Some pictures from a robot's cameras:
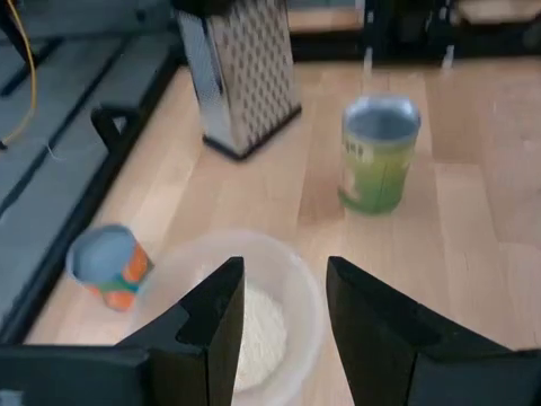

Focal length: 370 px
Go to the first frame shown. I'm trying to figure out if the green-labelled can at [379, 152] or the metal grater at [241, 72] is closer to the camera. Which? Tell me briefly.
The green-labelled can is the nearer one.
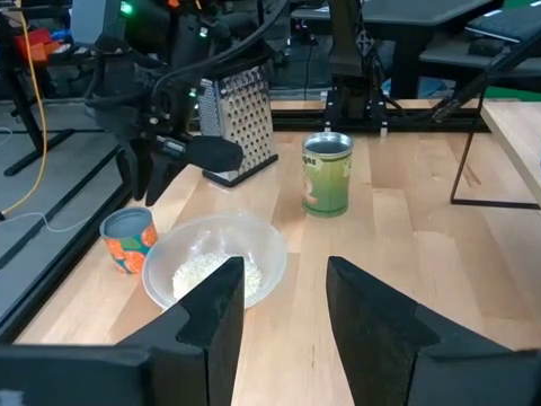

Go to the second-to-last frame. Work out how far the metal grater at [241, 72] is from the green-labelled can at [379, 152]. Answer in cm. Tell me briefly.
The distance is about 17.5 centimeters.
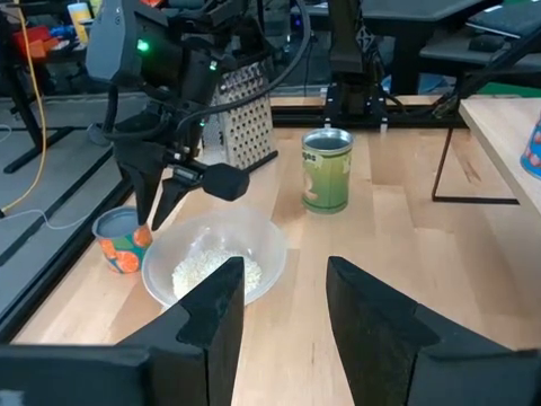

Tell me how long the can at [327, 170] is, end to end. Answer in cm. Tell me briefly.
I'd put the can at [327, 170] at 11.5 centimeters.
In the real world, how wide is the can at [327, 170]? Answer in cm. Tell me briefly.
Somewhere near 5.9 centimeters.
